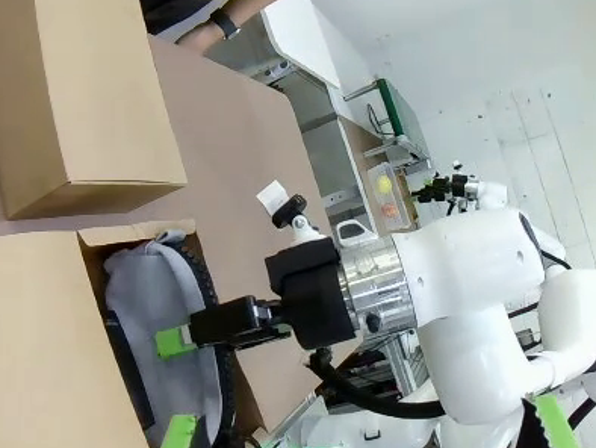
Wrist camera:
Q: Please tell me the depth of pixel column 469, row 102 as seen from the camera.
a: 112.1 cm b: 331.0 cm c: 192.6 cm
A: b
Q: As seen in the photo, which lies farther from the camera: pixel column 531, row 149 or the pouch at column 150, row 308?
a: the pouch at column 150, row 308 b: pixel column 531, row 149
A: b
Q: 90 cm — is the smaller closed cardboard box at column 68, row 76 closer than that to the camera?
a: No b: Yes
A: b
Q: What's the distance between the pouch at column 150, row 308 and the smaller closed cardboard box at column 68, row 76?
a: 35.2 cm b: 13.3 cm c: 8.2 cm d: 21.7 cm
A: d
Q: depth check: pixel column 262, row 120 beyond pixel column 0, row 127?
a: Yes b: No
A: a
Q: How far back from the lens is pixel column 34, row 3?
a: 23.1 cm b: 69.7 cm c: 40.1 cm
A: c
Q: I'd like the distance from the camera to pixel column 566, row 56.
a: 179.2 cm b: 530.3 cm c: 308.3 cm d: 104.2 cm
A: c
